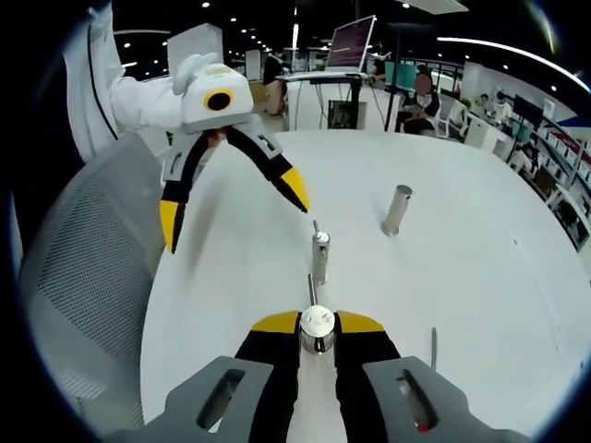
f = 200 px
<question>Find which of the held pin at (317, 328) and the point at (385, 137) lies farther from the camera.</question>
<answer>the point at (385, 137)</answer>
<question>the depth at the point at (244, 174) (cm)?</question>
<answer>33.8 centimeters</answer>
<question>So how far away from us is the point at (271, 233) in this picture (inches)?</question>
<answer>9.3 inches</answer>
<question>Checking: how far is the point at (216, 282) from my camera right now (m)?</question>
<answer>0.186 meters</answer>
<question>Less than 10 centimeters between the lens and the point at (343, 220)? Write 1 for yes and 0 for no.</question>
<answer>0</answer>
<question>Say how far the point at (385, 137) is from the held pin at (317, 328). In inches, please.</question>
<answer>21.5 inches</answer>
